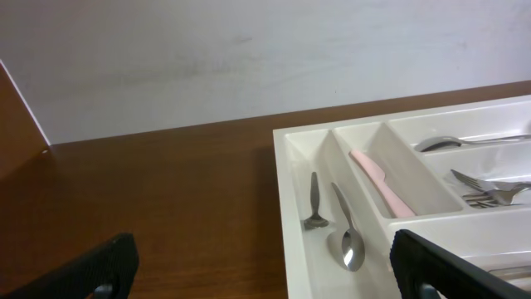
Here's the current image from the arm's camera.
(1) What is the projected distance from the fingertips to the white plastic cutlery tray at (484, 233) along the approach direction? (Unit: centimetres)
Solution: 11.7cm
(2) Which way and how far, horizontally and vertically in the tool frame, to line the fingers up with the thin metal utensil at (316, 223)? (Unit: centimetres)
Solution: right 5.9cm, down 14.1cm
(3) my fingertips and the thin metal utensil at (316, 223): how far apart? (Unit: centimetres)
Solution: 23.1cm
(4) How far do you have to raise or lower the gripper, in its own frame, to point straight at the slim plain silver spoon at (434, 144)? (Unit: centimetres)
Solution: down 10.0cm
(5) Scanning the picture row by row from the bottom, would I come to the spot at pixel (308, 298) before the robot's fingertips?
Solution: yes
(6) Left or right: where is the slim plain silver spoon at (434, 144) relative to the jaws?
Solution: right
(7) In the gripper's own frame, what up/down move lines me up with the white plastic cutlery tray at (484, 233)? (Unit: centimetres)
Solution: down 10.6cm
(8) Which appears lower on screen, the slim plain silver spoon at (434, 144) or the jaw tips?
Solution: the jaw tips
